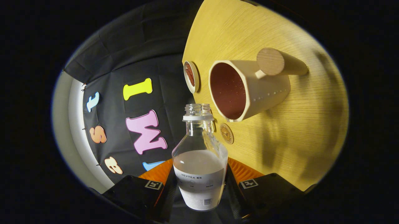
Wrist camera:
**Tell me how much more distant the small round wooden coaster at x=226, y=133 is than pixel x=170, y=161. Answer in cm. A rough figure will do. Format: JSON**
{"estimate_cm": 29}

**40cm: is pixel x=151, y=157 farther than that from the camera? Format: JSON**
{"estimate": true}

**Work out how far pixel x=172, y=101 is from the camera's viewpoint. Answer in cm. A rough figure will do. Format: JSON**
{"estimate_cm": 79}

**Given pixel x=258, y=153 and pixel x=117, y=89, return the one farther from the camera. Format: JSON**
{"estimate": "pixel x=117, y=89"}

**Not the pixel distance, the real one: how far is the small round wooden coaster at x=226, y=133 from pixel x=176, y=121, in cm? A rough figure will do. Format: JSON**
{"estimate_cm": 47}

**Measure how far pixel x=151, y=157 and pixel x=192, y=190 are from each other. Answer in cm. A rough figure will do. Format: JSON**
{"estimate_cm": 79}

**Find the distance between pixel x=192, y=190 and the camera. Answer in cm. A rough figure will do. Format: JSON**
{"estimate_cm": 9}

